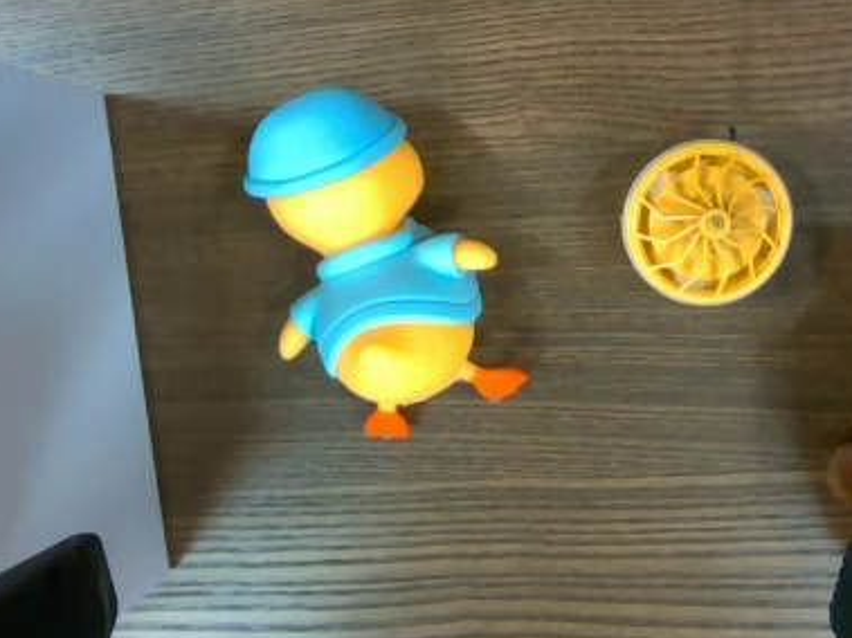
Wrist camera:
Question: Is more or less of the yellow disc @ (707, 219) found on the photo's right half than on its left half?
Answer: more

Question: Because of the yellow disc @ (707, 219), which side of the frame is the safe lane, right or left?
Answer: left

